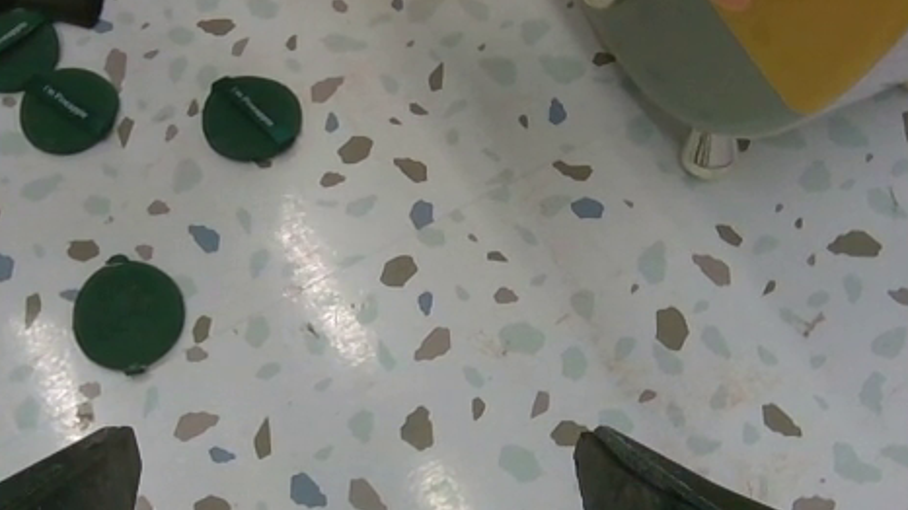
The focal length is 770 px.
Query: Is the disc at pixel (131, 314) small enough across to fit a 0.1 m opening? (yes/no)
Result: yes
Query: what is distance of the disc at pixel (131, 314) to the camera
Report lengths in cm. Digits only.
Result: 36.2
